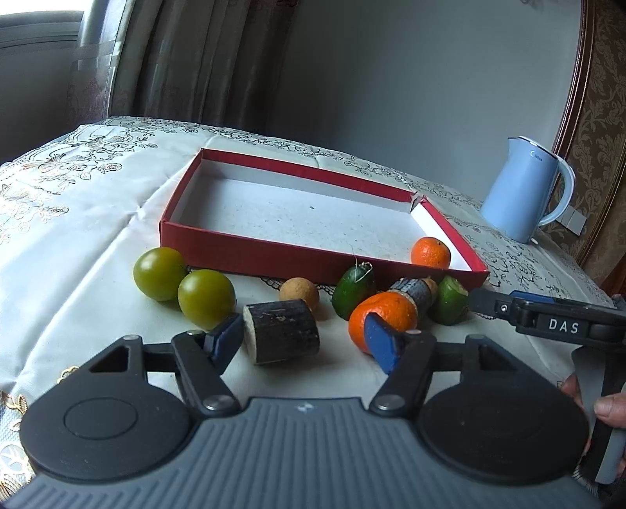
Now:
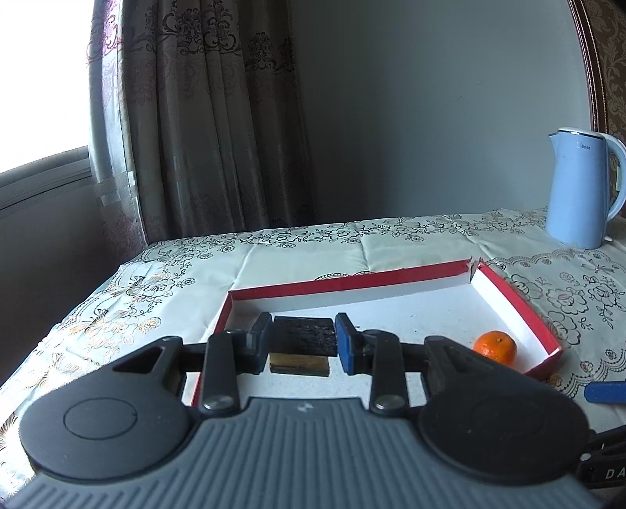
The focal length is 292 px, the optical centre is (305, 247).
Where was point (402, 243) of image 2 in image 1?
[353, 171]
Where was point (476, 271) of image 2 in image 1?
[418, 205]
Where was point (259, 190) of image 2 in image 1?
[223, 100]
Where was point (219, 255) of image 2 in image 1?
[183, 133]
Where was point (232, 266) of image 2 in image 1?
[195, 143]
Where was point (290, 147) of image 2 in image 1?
[262, 73]
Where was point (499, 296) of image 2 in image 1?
[436, 226]
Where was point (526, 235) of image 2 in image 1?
[462, 207]
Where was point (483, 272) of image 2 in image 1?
[424, 207]
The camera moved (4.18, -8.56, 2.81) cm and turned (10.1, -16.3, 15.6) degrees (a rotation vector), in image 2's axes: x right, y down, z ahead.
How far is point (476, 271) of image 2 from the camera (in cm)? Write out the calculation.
In image 1: (418, 205)
Lens distortion: too large to triangulate
Estimated depth ≈ 33.2 cm
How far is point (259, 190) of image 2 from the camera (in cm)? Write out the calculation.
In image 1: (223, 100)
Lens distortion: too large to triangulate
Estimated depth ≈ 98.4 cm
